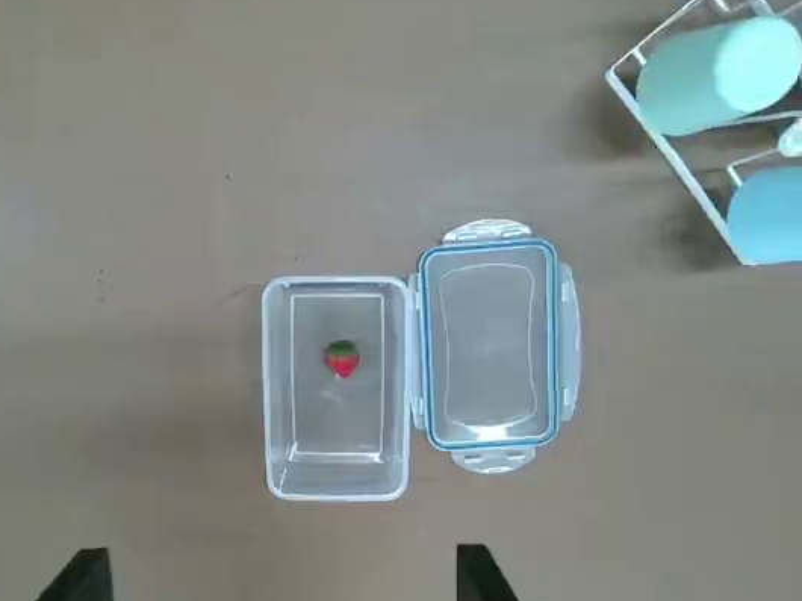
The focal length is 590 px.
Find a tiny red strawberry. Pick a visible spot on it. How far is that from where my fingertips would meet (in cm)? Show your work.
Where the fingertips would meet: pixel (289, 550), depth: about 15.6 cm
Tiny red strawberry: pixel (342, 359), depth: about 55.4 cm
Ahead = object depth - fingertip depth = 55.4 - 15.6 = 39.8 cm
Right of the fingertips: about 2.9 cm
Down from the fingertips: about -4.1 cm
Straight-line distance = sqrt(ahead^2 + right^2 + down^2) = sqrt(39.8^2 + 2.9^2 + (-4.1)^2) = 40.1 cm
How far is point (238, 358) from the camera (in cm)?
58.2
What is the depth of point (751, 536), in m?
0.591
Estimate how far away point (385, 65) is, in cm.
53.2
